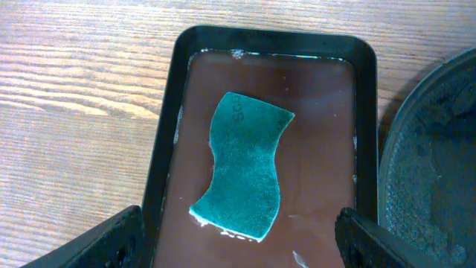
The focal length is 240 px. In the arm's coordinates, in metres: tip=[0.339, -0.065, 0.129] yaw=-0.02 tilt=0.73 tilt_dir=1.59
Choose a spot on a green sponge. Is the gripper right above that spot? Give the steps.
Green sponge: at (236, 205)
Spot straight below the gripper: (242, 211)
Gap right in the picture ≈ -0.005 m
Gap up in the picture ≈ 0.005 m
Picture right, in the arm's axes = (cos(yaw), sin(yaw)) = (cos(-0.02), sin(-0.02)) = (1.000, -0.020)
Picture up, in the arm's axes = (-sin(yaw), cos(yaw)) = (0.020, 1.000)
Move = gap right × picture right + gap up × picture up = -0.005 × (1.000, -0.020) + 0.005 × (0.020, 1.000) = (-0.005, 0.005) m
New position = tip + move = (0.339, -0.065) + (-0.005, 0.005) = (0.334, -0.060) m
Length of the move = √((-0.005)² + 0.005²) = 0.007 m
Lined up (within 0.02 m)? 0.007 < 0.02, so yes
